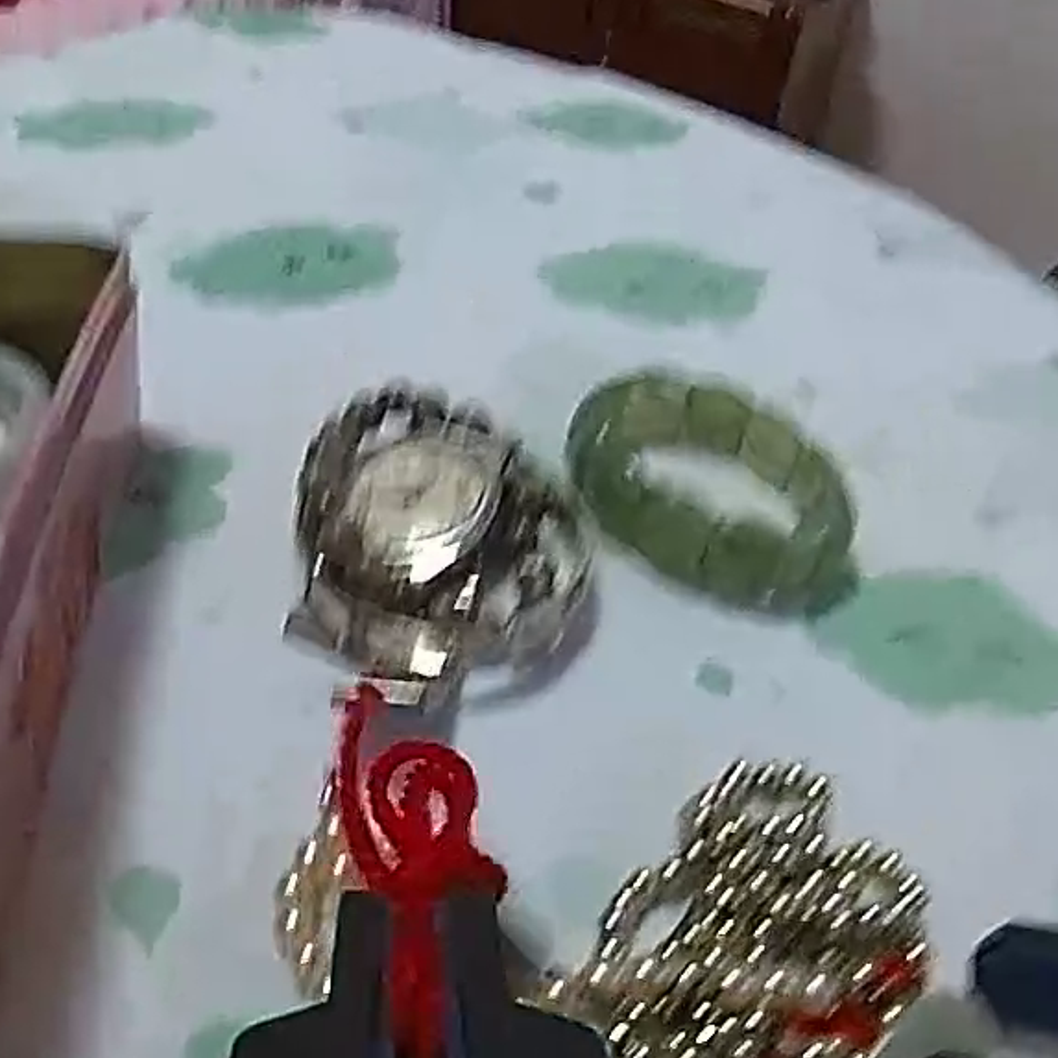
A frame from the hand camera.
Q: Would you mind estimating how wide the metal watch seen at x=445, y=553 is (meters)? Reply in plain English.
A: In reality, the metal watch seen at x=445, y=553 is 0.058 meters wide.
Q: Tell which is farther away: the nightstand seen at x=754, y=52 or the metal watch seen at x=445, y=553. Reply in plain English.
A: As for the nightstand seen at x=754, y=52 and the metal watch seen at x=445, y=553, the farther away is the nightstand.
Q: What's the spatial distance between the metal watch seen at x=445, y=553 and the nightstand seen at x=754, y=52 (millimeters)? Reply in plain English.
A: Straight-line distance, the metal watch seen at x=445, y=553 to the nightstand seen at x=754, y=52: 1445 millimeters.
